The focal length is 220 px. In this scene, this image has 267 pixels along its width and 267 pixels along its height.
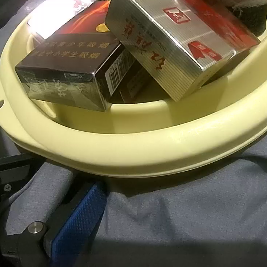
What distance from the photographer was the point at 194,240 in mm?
98

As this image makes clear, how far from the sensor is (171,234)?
0.102m

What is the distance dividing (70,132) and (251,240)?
0.321 feet

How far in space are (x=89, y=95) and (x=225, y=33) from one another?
73 mm

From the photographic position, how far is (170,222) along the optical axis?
10.6cm

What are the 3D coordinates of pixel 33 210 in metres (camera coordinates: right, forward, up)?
(-0.054, 0.104, -0.039)

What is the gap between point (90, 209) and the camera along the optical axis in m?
0.102

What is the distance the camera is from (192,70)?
84mm

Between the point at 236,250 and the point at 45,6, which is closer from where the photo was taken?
the point at 236,250

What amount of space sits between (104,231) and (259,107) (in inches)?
3.78

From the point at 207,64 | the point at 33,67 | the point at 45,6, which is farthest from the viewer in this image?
the point at 45,6

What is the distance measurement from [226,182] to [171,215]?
0.033 m

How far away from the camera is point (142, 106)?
0.340 feet

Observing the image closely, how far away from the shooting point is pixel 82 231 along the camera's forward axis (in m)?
0.093

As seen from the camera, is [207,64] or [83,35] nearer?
[207,64]

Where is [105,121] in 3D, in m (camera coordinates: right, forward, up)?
(-0.014, 0.114, 0.006)

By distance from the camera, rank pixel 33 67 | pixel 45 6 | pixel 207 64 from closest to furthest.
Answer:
pixel 207 64
pixel 33 67
pixel 45 6

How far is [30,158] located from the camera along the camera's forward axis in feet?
0.446

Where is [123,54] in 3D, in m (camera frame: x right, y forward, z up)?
(-0.006, 0.106, 0.038)

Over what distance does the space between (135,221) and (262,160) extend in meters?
0.073

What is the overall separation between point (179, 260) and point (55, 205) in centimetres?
6.5

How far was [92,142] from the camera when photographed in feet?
0.313
